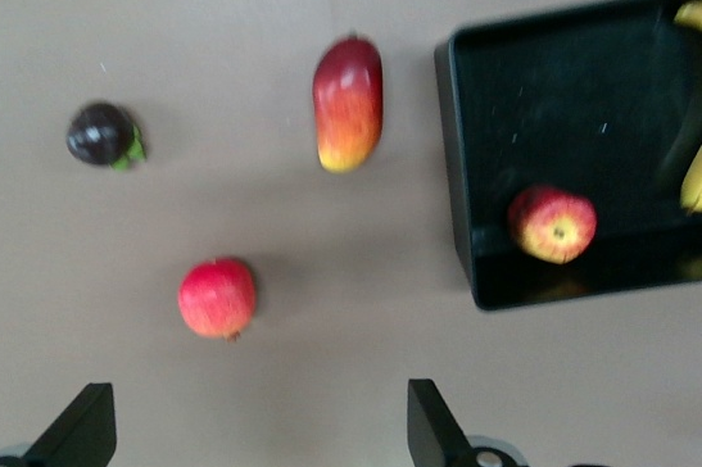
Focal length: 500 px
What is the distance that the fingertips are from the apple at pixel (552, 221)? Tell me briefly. Around 37.0cm, I'd say.
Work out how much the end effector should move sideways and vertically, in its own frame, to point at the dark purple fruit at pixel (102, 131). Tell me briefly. Move the gripper 16.5cm to the left and 10.3cm up.
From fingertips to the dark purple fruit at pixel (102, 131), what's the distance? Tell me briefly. Looks like 35.3cm.
